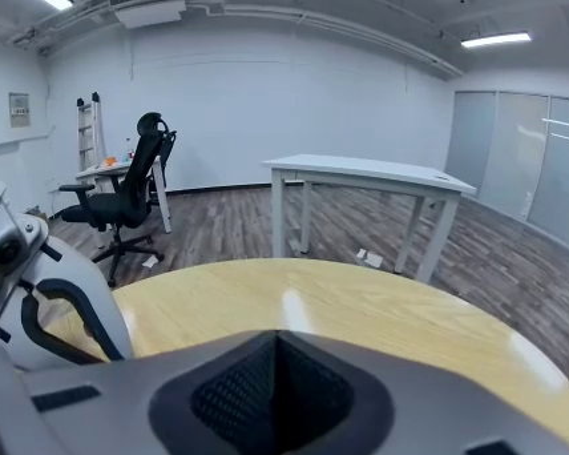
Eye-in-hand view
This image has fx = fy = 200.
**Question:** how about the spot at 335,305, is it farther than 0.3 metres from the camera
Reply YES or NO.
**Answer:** NO

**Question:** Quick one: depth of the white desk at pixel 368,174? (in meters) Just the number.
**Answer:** 0.75

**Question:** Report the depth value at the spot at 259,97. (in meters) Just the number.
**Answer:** 2.95

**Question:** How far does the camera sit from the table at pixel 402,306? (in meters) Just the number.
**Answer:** 0.20

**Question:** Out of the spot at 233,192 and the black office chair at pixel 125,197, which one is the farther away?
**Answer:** spot at 233,192

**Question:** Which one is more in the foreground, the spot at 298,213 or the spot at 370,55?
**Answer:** spot at 298,213

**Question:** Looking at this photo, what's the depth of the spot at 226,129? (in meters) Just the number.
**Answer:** 3.04

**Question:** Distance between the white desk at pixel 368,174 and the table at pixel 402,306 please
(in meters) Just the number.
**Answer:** 0.66

